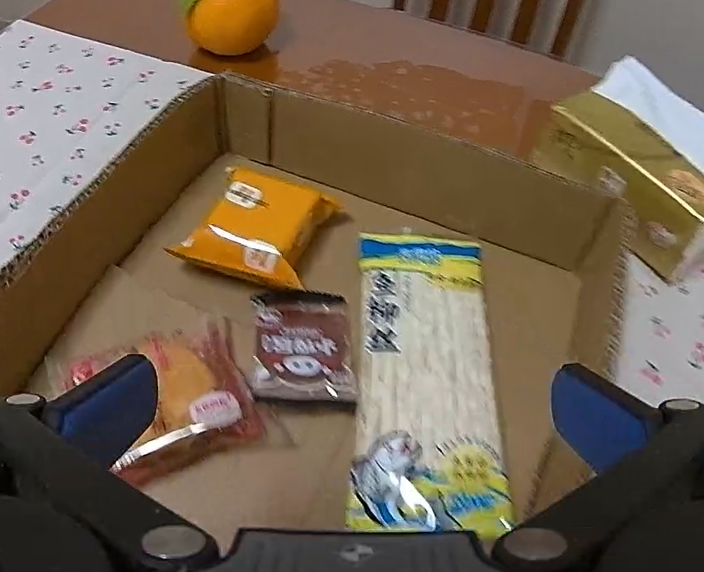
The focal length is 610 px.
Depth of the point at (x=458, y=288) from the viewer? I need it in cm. roughly 31.8 cm
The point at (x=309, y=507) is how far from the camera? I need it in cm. roughly 25.4 cm
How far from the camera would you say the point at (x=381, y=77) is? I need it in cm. roughly 48.0 cm
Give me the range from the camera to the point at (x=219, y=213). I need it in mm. roughly 313 mm
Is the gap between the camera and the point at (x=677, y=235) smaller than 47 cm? yes
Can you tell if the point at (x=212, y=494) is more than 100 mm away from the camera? yes
